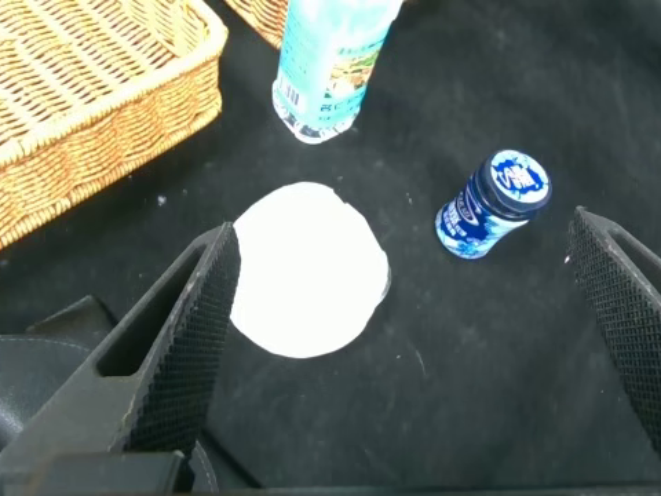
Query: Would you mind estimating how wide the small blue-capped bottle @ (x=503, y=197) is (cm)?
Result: Around 4.2 cm across.
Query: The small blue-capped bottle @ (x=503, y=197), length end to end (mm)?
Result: I'd say 88 mm.
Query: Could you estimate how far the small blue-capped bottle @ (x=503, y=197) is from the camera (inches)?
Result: That's 10.8 in.
